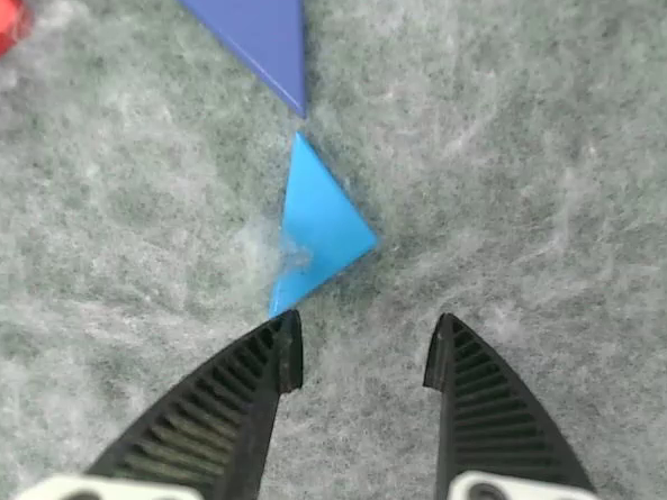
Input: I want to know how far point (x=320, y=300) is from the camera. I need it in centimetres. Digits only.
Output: 13.8
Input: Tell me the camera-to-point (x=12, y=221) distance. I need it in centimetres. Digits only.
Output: 13.2
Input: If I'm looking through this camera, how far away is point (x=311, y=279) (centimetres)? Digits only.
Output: 13.1
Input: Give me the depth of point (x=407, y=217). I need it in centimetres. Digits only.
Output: 13.5
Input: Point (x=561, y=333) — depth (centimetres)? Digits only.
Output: 14.2
